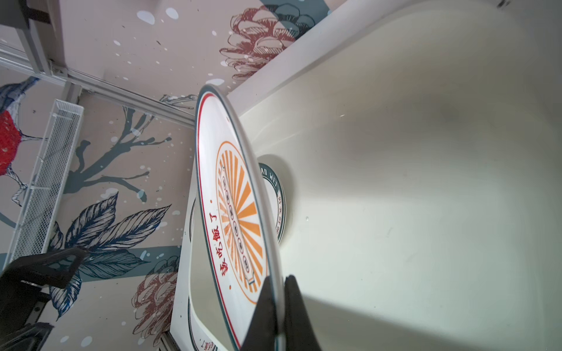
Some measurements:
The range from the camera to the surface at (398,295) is 204 millimeters.
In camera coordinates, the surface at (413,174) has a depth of 211 millimeters.
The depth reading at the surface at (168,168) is 744 millimeters.
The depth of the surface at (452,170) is 188 millimeters.
